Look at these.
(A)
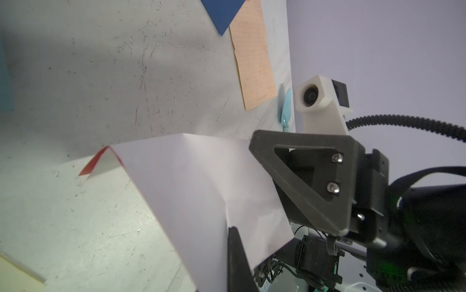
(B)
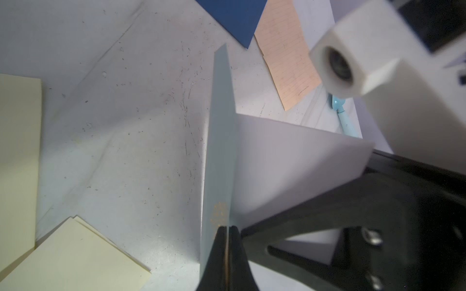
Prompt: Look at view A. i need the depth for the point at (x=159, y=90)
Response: About 19.4 cm.

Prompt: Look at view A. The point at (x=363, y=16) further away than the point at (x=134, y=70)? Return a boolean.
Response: True

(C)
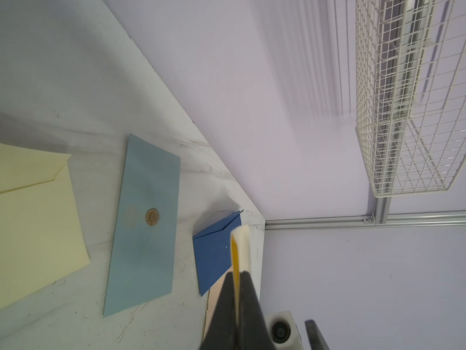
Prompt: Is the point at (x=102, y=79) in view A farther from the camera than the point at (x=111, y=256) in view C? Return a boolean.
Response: False

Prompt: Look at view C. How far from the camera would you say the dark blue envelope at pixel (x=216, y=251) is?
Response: About 45.4 cm.

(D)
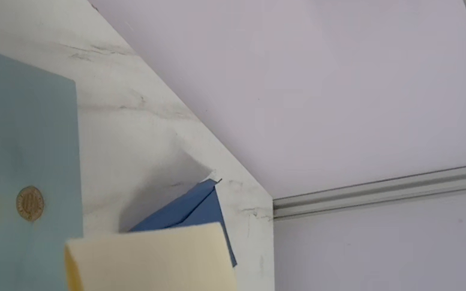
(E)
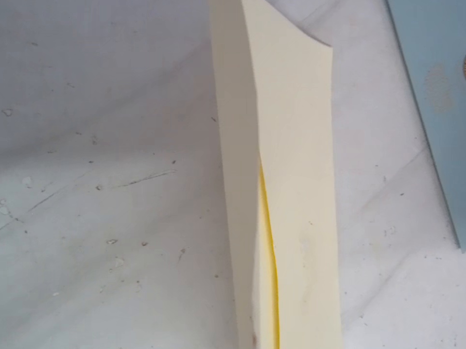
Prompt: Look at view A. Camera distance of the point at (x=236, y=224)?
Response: About 10.0 cm.

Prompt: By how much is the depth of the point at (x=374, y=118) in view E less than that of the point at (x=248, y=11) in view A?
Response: 11.9 cm.

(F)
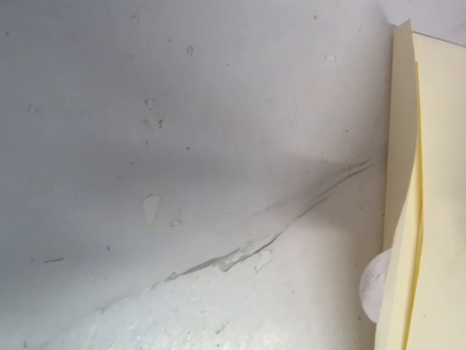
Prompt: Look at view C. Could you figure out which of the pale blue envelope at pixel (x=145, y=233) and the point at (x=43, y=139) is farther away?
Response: The pale blue envelope at pixel (x=145, y=233).

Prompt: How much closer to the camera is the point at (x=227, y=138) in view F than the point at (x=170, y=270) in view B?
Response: 6.6 cm.

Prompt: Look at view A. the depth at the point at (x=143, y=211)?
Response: About 18.4 cm.

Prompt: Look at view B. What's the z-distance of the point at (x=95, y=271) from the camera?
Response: About 16.9 cm.

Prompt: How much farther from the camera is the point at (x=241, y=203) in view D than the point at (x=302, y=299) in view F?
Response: 49.1 cm.

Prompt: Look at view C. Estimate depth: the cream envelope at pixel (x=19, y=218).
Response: About 18.8 cm.

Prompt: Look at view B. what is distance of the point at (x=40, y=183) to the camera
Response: About 15.1 cm.

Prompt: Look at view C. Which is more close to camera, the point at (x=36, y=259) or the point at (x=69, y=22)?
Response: The point at (x=36, y=259).

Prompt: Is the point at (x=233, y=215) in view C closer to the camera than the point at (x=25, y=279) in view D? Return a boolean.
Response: False

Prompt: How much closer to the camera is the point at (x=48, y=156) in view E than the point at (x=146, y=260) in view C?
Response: 13.1 cm.

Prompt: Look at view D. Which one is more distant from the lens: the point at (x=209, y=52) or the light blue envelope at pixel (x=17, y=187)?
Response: The point at (x=209, y=52).

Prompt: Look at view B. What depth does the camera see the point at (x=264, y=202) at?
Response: About 9.5 cm.

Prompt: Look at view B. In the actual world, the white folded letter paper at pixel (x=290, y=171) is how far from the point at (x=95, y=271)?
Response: About 22.0 cm.

